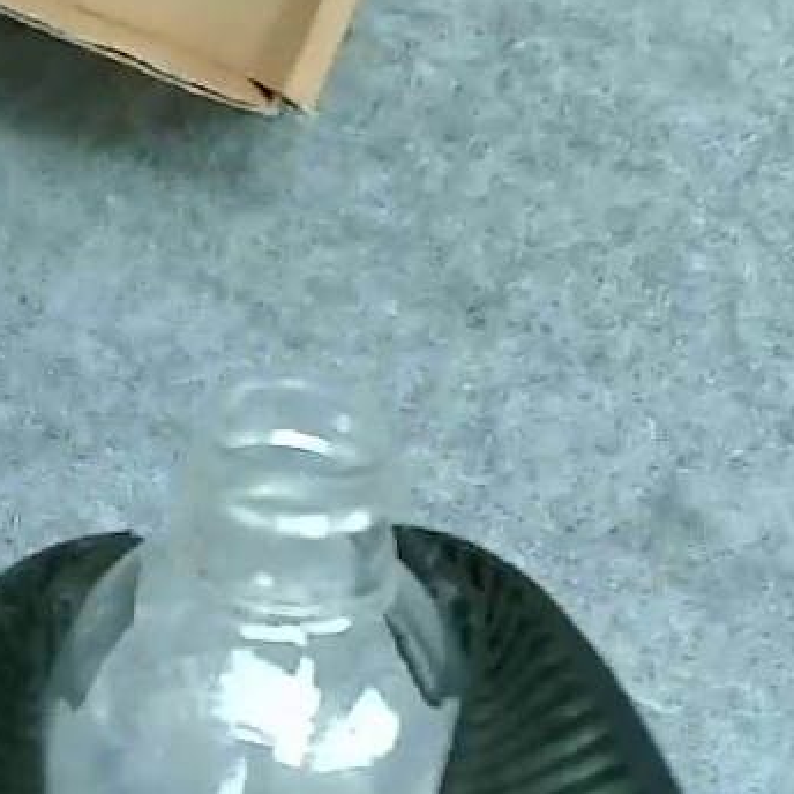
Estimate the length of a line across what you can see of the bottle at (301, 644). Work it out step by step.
True span ≈ 3.9 cm
Endpoints: (68, 642), (458, 647)
Span in the image = √((458 - 68)² + (647 - 642)²) = 390 px
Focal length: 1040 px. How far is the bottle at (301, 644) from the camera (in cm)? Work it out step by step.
Distance = focal length × true span / span in the image = 1040 × 3.9 / 390 = 10.4 cm
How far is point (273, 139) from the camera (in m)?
0.218
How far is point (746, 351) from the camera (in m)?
0.236
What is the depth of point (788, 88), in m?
0.221
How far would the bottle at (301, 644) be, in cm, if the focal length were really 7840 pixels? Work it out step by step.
Distance = focal length × true span / span in the image = 7840 × 3.9 / 390 = 78.4 cm
